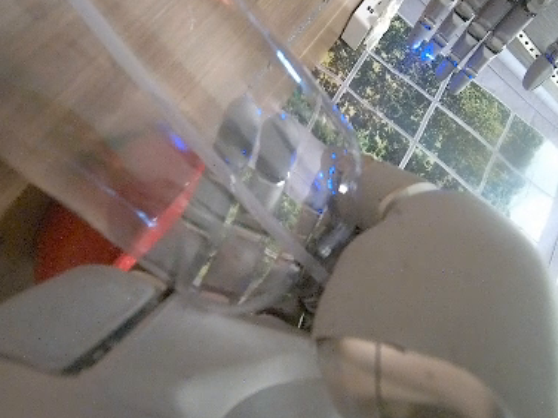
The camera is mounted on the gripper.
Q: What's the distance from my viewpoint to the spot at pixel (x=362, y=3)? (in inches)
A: About 28.7 inches from the camera.
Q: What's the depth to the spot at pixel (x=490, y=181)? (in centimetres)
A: Depth: 75.6 centimetres.
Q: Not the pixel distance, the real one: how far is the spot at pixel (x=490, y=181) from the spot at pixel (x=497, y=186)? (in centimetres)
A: approx 2.3 centimetres
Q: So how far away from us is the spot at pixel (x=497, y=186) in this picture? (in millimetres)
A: The depth is 757 millimetres.
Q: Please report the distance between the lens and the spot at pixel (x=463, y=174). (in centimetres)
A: About 74.7 centimetres.
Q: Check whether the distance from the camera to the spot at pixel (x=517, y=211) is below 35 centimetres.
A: No
